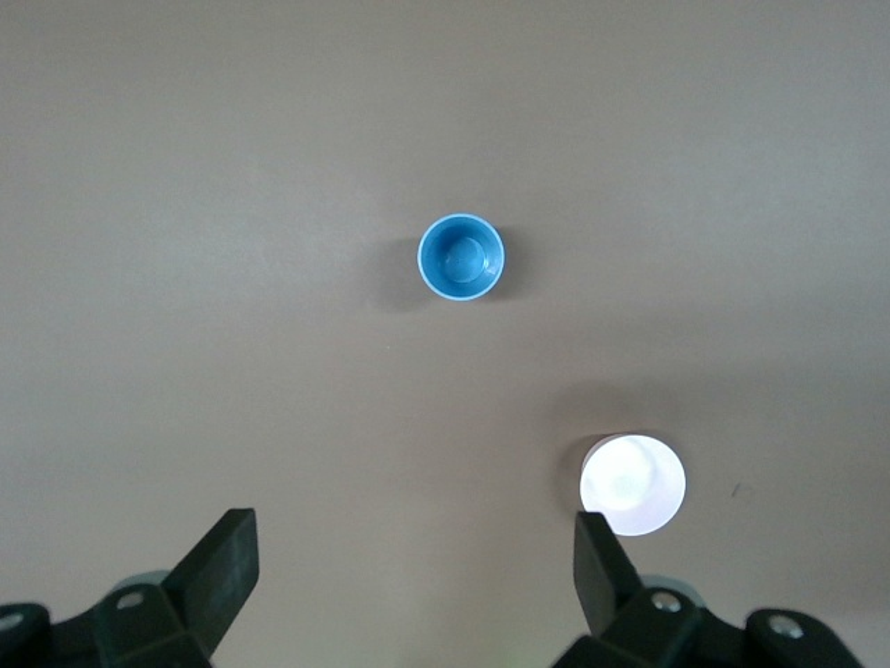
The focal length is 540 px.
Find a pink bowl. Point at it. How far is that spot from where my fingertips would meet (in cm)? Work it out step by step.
Where the fingertips would meet: pixel (415, 544), depth ~ 16.4 cm
Pink bowl: pixel (633, 484), depth ~ 63.9 cm
Forward = object depth - fingertip depth = 63.9 - 16.4 = 47.5 cm
Right of the fingertips ~ 22.9 cm
Down from the fingertips ~ 11.0 cm
Distance = sqrt(forward**2 + right**2 + down**2) = sqrt(47.5**2 + 22.9**2 + 11.0**2) = 53.9 cm
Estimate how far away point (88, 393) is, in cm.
64.6
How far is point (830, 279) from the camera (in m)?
0.61
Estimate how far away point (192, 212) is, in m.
0.62
